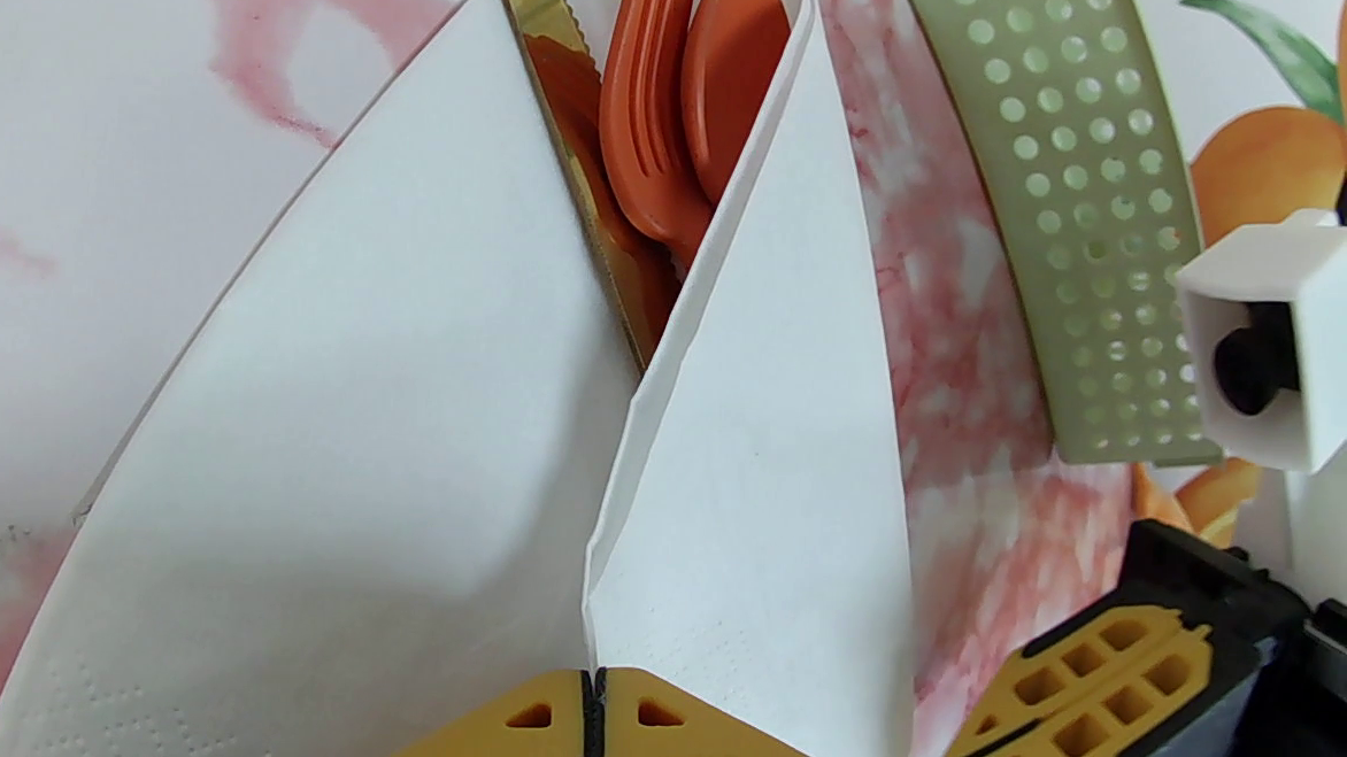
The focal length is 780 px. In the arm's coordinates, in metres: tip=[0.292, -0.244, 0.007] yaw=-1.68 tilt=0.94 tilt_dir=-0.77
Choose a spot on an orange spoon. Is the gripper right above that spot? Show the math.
Orange spoon: pixel (741, 28)
Going straight down, the gripper lands at: (525, 669)
Offset right in the picture: about 0.031 m
Offset up in the picture: about 0.101 m
Picture right, in the arm's axes = (cos(yaw), sin(yaw)) = (cos(-1.68), sin(-1.68)) = (-0.109, -0.994)
Picture up, in the arm's axes = (-sin(yaw), cos(yaw)) = (0.994, -0.109)
Move = offset right * picture right + offset up * picture up = 0.031 * (-0.109, -0.994) + 0.101 * (0.994, -0.109) = (0.097, -0.042) m
Goal = tip + move = (0.292, -0.244) + (0.097, -0.042) = (0.389, -0.286) m
Length of the move = sqrt(0.097^2 + (-0.042)^2) = 0.106 m
Lined up (within 0.02 m)? 0.106 >= 0.02, so no
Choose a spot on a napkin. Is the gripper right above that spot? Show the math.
Napkin: pixel (405, 489)
Going straight down, the gripper lands at: (525, 669)
Offset right in the picture: about -0.018 m
Offset up in the picture: about 0.025 m
Picture right, in the arm's axes = (cos(yaw), sin(yaw)) = (cos(-1.68), sin(-1.68)) = (-0.109, -0.994)
Picture up, in the arm's axes = (-sin(yaw), cos(yaw)) = (0.994, -0.109)
Move = offset right * picture right + offset up * picture up = -0.018 * (-0.109, -0.994) + 0.025 * (0.994, -0.109) = (0.027, 0.015) m
Goal = tip + move = (0.292, -0.244) + (0.027, 0.015) = (0.319, -0.229) m
Length of the move = sqrt(0.027^2 + 0.015^2) = 0.031 m
Lined up (within 0.02 m)? 0.031 >= 0.02, so no
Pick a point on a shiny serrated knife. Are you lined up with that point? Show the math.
Shiny serrated knife: pixel (552, 44)
Going straight down, the gripper lands at: (525, 669)
Offset right in the picture: about 0.001 m
Offset up in the picture: about 0.091 m
Picture right, in the arm's axes = (cos(yaw), sin(yaw)) = (cos(-1.68), sin(-1.68)) = (-0.109, -0.994)
Picture up, in the arm's axes = (-sin(yaw), cos(yaw)) = (0.994, -0.109)
Move = offset right * picture right + offset up * picture up = 0.001 * (-0.109, -0.994) + 0.091 * (0.994, -0.109) = (0.090, -0.011) m
Goal = tip + move = (0.292, -0.244) + (0.090, -0.011) = (0.382, -0.255) m
Length of the move = sqrt(0.090^2 + (-0.011)^2) = 0.091 m
Lined up (within 0.02 m)? 0.091 >= 0.02, so no
